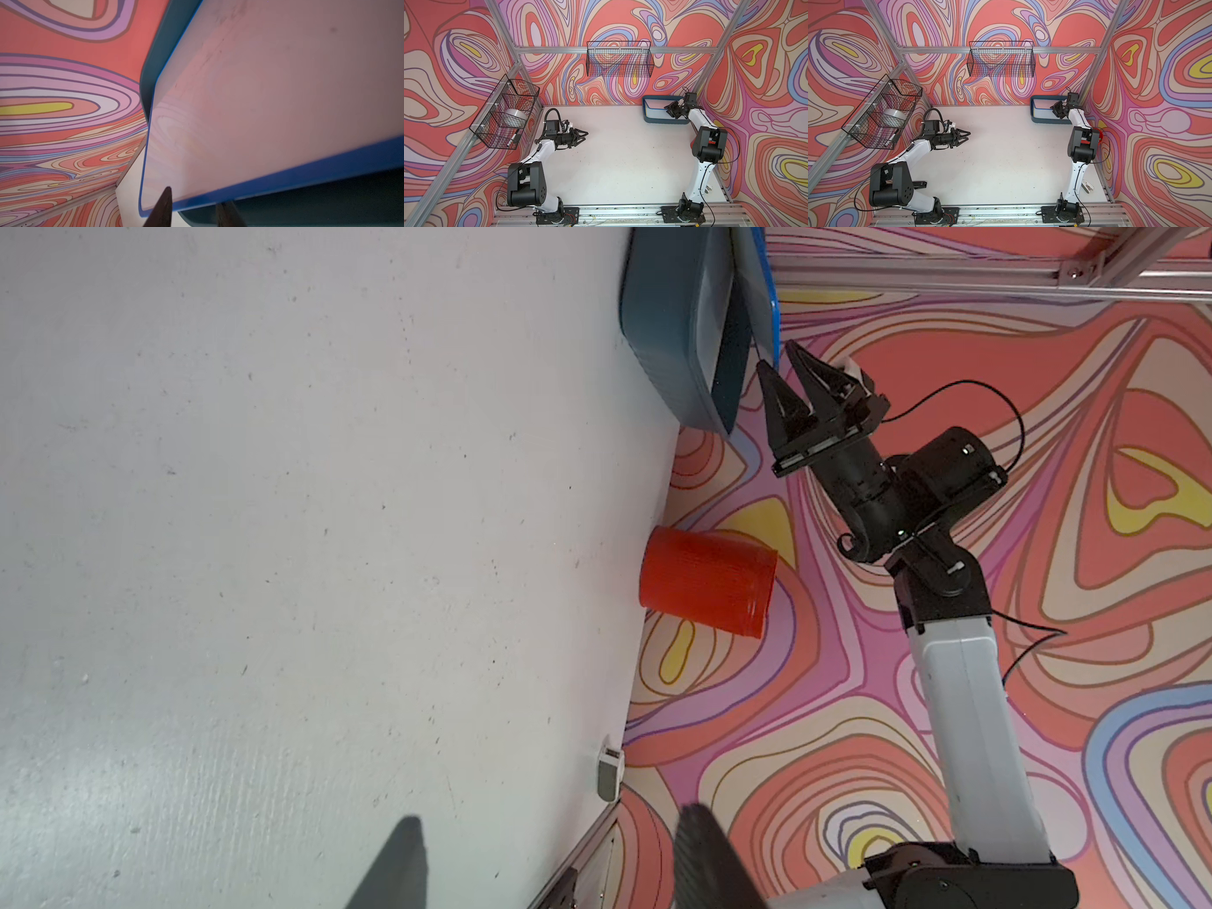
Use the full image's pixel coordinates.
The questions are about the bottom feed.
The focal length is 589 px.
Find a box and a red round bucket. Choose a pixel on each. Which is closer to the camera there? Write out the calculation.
Box: pixel (674, 230), depth ≈ 48.4 cm
Red round bucket: pixel (706, 581), depth ≈ 72.1 cm
Depths: 48.4 < 72.1
Closer to the camera: box
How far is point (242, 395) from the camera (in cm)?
20.0
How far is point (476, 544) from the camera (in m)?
0.362
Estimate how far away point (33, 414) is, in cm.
14.9
